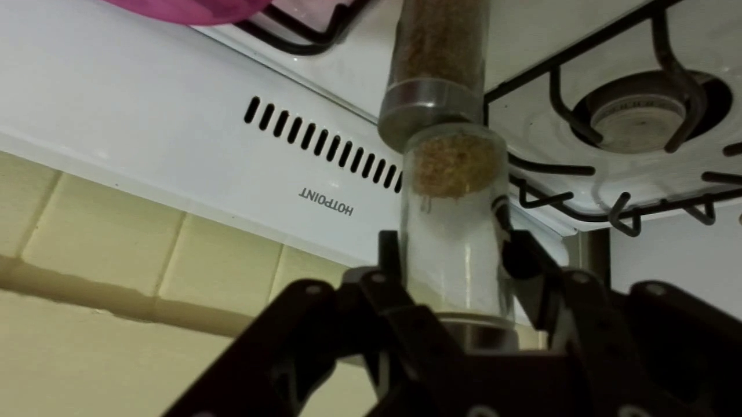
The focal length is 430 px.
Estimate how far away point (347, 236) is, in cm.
33.5
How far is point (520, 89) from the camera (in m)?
0.288
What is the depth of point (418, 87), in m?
0.171
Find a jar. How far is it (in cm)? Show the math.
Location: (433, 94)
Edge pixels: (390, 72), (483, 78)
Size in pixels = √((483 - 390)² + (78 - 72)²) = 93 px
True size ≈ 4.0 cm
Depth = focal length · true size / size in pixels = 430 · 4.0 / 93 = 18.5 cm
